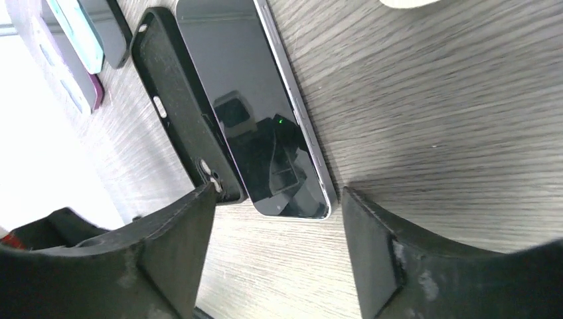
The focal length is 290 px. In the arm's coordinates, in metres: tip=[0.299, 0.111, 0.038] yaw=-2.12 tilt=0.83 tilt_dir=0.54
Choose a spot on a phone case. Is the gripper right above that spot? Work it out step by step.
Phone case: pixel (162, 63)
Where the gripper would land: (299, 179)
Error right in the image ≈ -0.146 m
Error up in the image ≈ 0.042 m
Image right, in the arm's axes = (cos(yaw), sin(yaw)) = (cos(-2.12), sin(-2.12)) = (-0.522, -0.853)
Image up, in the arm's axes = (-sin(yaw), cos(yaw)) = (0.853, -0.522)
Move = error right × image right + error up × image up = -0.146 × (-0.522, -0.853) + 0.042 × (0.853, -0.522) = (0.112, 0.103) m
New position = tip + move = (0.299, 0.111) + (0.112, 0.103) = (0.411, 0.214) m
Length of the move = √(0.112² + 0.103²) = 0.152 m
Lined up (within 0.02 m)? 0.152 ≥ 0.02, so no
